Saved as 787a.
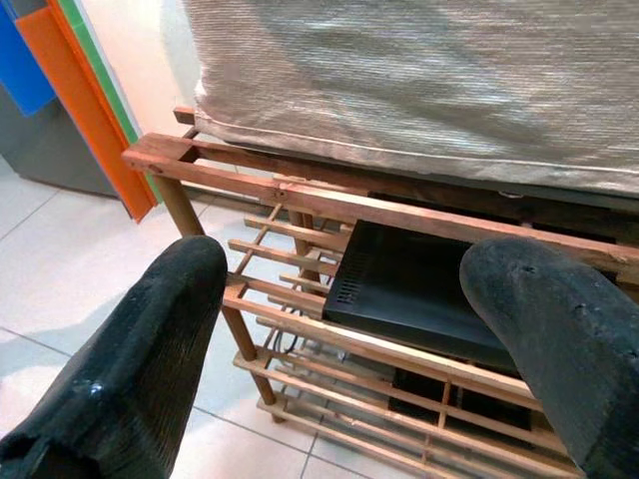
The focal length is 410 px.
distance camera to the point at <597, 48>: 17.8 centimetres
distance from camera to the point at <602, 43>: 17.7 centimetres
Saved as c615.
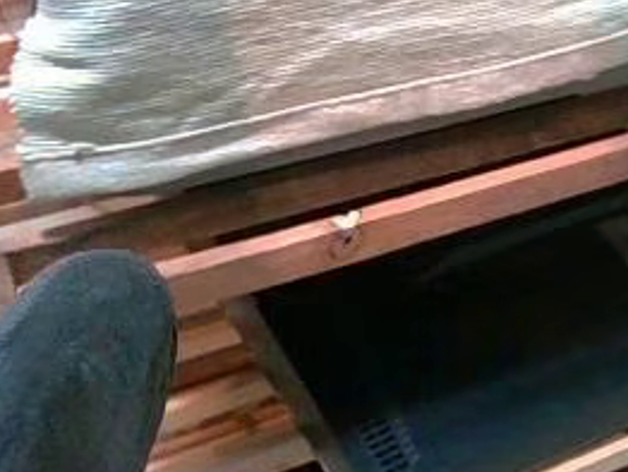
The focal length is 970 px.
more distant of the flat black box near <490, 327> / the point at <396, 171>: the flat black box near <490, 327>
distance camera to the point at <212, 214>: 29.8 centimetres
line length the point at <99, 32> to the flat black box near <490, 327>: 27.4 centimetres
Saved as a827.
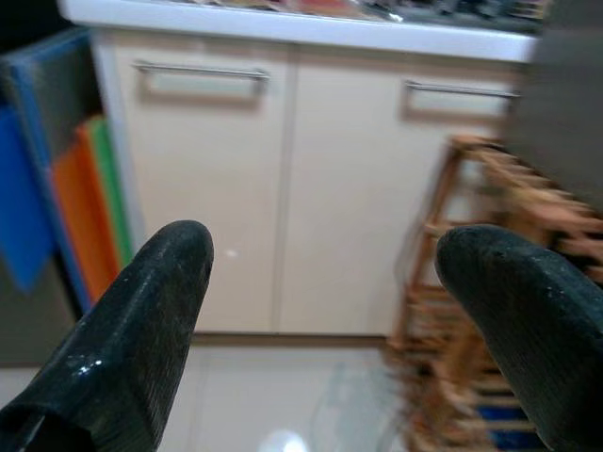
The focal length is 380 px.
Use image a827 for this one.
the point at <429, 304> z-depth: 85.1 centimetres
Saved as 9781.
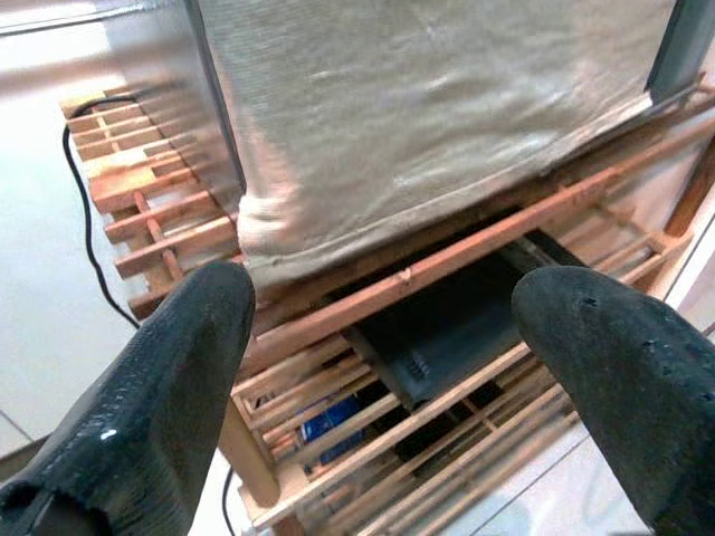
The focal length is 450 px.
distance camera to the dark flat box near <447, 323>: 43.3 centimetres
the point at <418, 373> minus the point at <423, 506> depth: -31.8 centimetres
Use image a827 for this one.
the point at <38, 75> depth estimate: 56.3 centimetres
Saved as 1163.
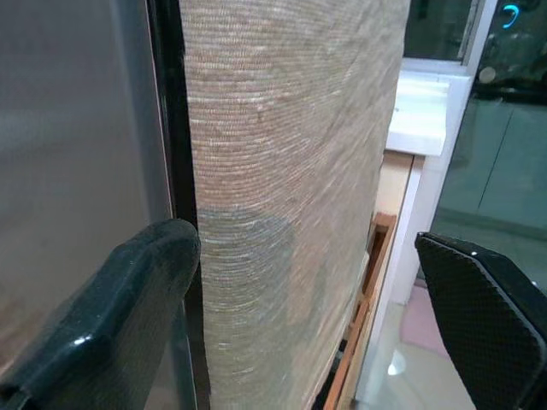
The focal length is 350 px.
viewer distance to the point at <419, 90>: 100.2 centimetres
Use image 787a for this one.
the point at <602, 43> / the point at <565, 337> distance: 17.0 centimetres
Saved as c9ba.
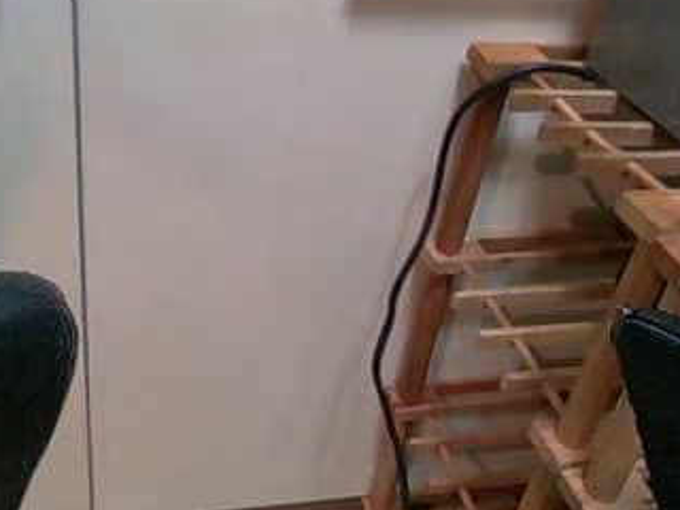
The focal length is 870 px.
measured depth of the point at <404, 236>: 75.2 centimetres
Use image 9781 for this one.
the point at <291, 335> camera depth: 24.1 centimetres
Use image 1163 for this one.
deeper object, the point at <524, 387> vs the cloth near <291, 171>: the cloth near <291, 171>
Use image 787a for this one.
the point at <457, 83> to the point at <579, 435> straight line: 18.4 centimetres
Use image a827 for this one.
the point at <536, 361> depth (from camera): 7.0 centimetres
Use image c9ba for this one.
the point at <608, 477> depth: 55.4 centimetres
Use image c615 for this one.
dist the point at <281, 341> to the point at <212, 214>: 17.7 centimetres
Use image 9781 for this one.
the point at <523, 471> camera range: 80.0 centimetres
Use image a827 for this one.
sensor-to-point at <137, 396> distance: 6.1 centimetres
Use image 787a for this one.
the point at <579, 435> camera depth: 6.8 centimetres
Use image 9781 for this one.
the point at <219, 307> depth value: 8.2 centimetres
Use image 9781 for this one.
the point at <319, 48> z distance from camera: 18.5 centimetres
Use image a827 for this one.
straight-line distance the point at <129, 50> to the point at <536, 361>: 66.4 centimetres
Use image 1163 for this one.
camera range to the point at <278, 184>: 13.0 centimetres
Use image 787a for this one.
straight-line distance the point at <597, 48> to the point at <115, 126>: 115.4 centimetres
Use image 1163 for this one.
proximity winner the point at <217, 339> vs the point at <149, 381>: the point at <149, 381>
